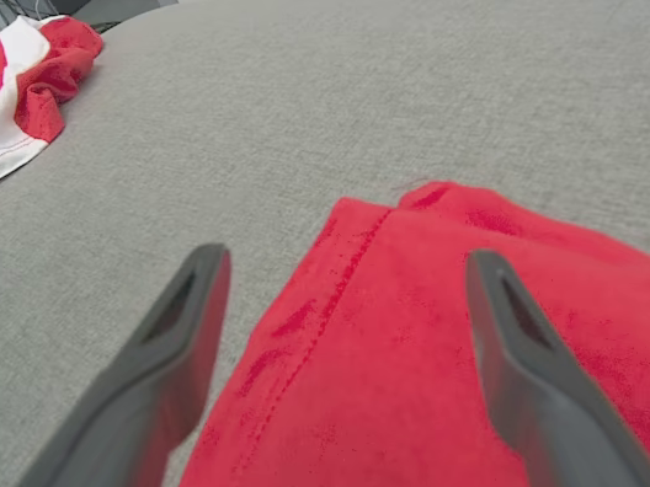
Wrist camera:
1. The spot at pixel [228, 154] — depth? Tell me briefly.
From the lens, the spot at pixel [228, 154] is about 28.5cm away.
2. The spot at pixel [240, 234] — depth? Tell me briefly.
From the lens, the spot at pixel [240, 234] is about 23.8cm away.
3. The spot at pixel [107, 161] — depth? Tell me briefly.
From the lens, the spot at pixel [107, 161] is about 33.1cm away.
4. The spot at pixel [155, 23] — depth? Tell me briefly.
From the lens, the spot at pixel [155, 23] is about 51.4cm away.
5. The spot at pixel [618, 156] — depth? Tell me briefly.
From the lens, the spot at pixel [618, 156] is about 18.9cm away.
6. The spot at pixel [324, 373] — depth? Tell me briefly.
From the lens, the spot at pixel [324, 373] is about 14.1cm away.
